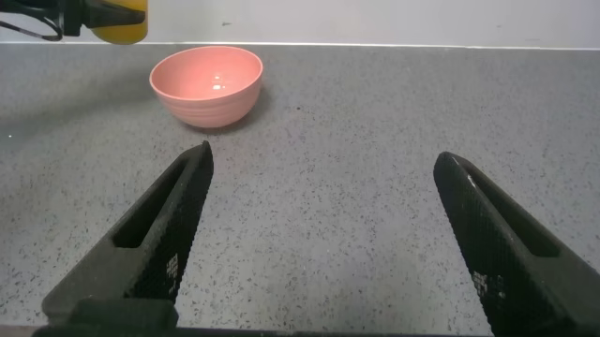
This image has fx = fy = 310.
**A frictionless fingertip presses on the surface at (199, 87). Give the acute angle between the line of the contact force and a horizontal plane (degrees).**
40 deg

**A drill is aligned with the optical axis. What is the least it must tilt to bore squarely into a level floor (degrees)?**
45 deg

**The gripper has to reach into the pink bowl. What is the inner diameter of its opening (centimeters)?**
13 centimetres

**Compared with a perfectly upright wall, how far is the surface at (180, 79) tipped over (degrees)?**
25 deg

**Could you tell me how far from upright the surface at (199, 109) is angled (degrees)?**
13 deg

